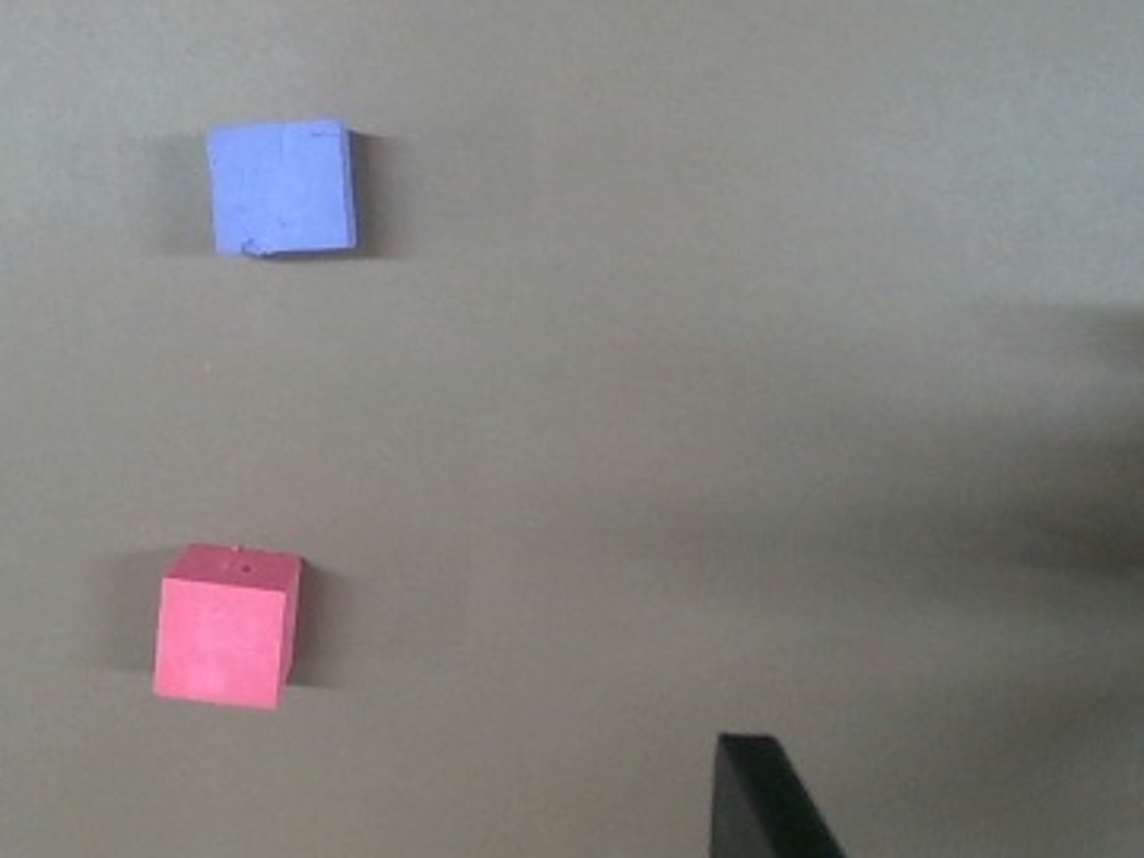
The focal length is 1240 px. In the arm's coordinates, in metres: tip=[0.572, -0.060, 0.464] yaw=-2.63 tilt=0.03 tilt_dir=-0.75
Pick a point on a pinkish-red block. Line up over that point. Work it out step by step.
Pinkish-red block: pixel (233, 595)
Going straight down, the gripper lands at: (419, 405)
Gap right in the image ≈ -0.090 m
Gap up in the image ≈ -0.084 m
Image right, in the arm's axes = (cos(yaw), sin(yaw)) = (cos(-2.63), sin(-2.63)) = (-0.872, -0.490)
Image up, in the arm's axes = (-sin(yaw), cos(yaw)) = (0.490, -0.872)
Move = gap right * image right + gap up * image up = -0.090 * (-0.872, -0.490) + (-0.084) * (0.490, -0.872) = (0.037, 0.117) m
Target = tip + move = (0.572, -0.060) + (0.037, 0.117) = (0.609, 0.057) m
Distance to move = sqrt(0.037^2 + 0.117^2) = 0.123 m
Already lined up (within 0.02 m)? 0.123 >= 0.02, so no
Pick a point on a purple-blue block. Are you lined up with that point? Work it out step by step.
Purple-blue block: pixel (281, 173)
Going straight down, the gripper lands at: (419, 405)
Gap right in the image ≈ -0.059 m
Gap up in the image ≈ 0.115 m
Image right, in the arm's axes = (cos(yaw), sin(yaw)) = (cos(-2.63), sin(-2.63)) = (-0.872, -0.490)
Image up, in the arm's axes = (-sin(yaw), cos(yaw)) = (0.490, -0.872)
Move = gap right * image right + gap up * image up = -0.059 * (-0.872, -0.490) + 0.115 * (0.490, -0.872) = (0.108, -0.071) m
Target = tip + move = (0.572, -0.060) + (0.108, -0.071) = (0.680, -0.131) m
Distance to move = sqrt(0.108^2 + (-0.071)^2) = 0.129 m
Lined up (within 0.02 m)? 0.129 >= 0.02, so no
